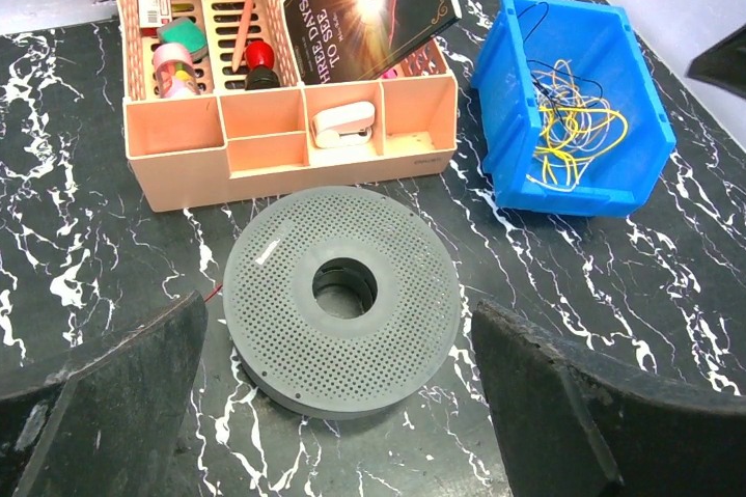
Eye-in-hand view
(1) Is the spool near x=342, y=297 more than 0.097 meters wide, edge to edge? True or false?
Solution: true
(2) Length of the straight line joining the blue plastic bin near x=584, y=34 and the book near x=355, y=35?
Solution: 0.297 meters
